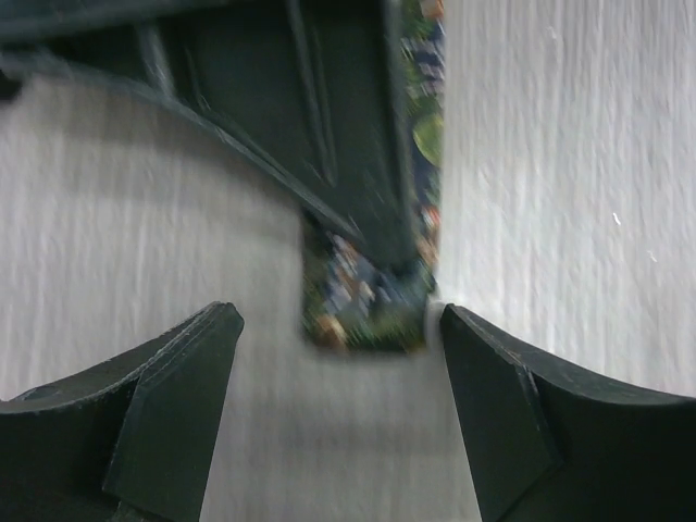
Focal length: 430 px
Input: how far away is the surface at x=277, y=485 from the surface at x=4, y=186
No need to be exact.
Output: about 15 centimetres
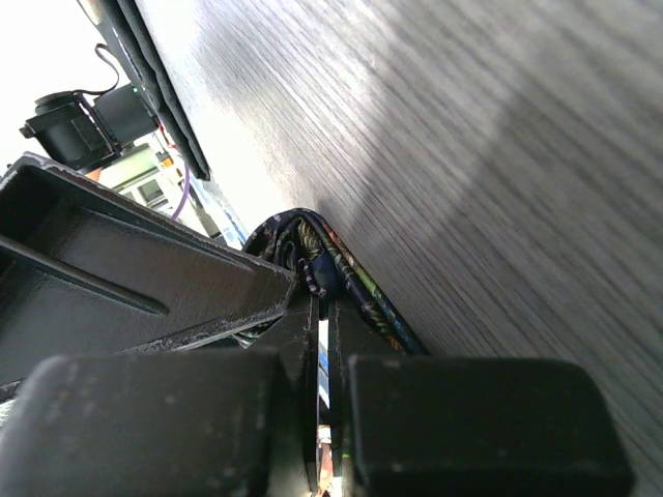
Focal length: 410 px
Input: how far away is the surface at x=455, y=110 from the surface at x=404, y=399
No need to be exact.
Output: about 4 centimetres
